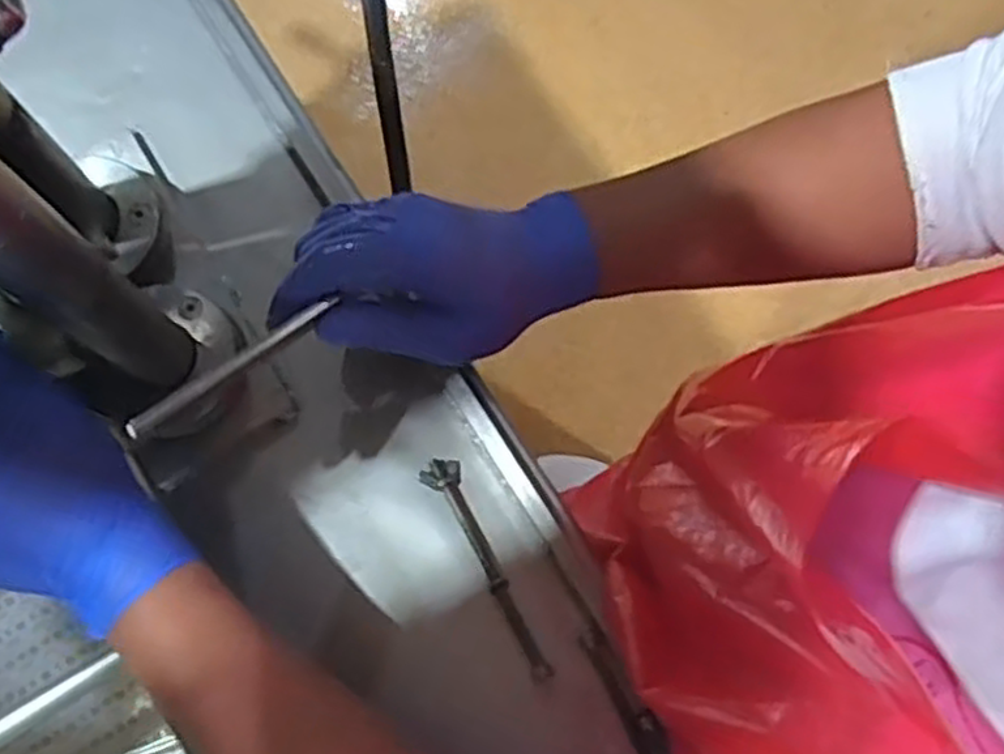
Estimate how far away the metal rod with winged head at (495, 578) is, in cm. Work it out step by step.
Edge pixels: (431, 459), (554, 673)
Actual span ≈ 12.6 cm
Span in the image = sqrt((554 - 431)^2 + (673 - 459)^2) = 247 px
Focal length ≈ 910 px
Distance from the camera = focal length * actual span / span in the image = 910 * 12.6 / 247 = 46.4 cm
